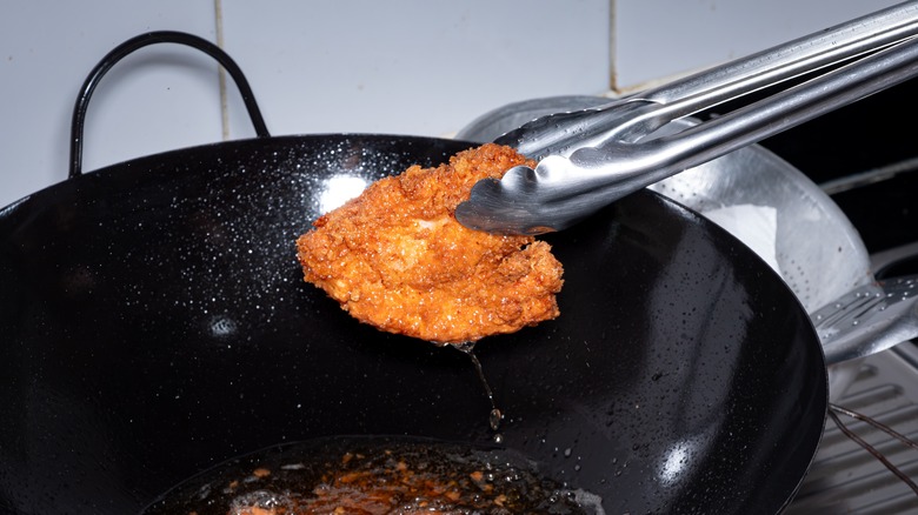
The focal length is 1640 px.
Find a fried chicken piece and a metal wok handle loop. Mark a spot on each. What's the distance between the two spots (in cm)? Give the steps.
Fried chicken piece: pixel (431, 256), depth ~ 75.0 cm
Metal wok handle loop: pixel (134, 47), depth ~ 81.1 cm
Offset in the image plane ~ 18.0 cm
Depth offset = 81.1 - 75.0 = 6.1 cm
Distance = sqrt(offset in the image plane**2 + depth offset**2) = sqrt(18.0**2 + 6.1**2) = 19.0 cm
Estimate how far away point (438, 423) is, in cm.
84.7
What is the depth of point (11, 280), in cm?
77.5
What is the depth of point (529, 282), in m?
0.75
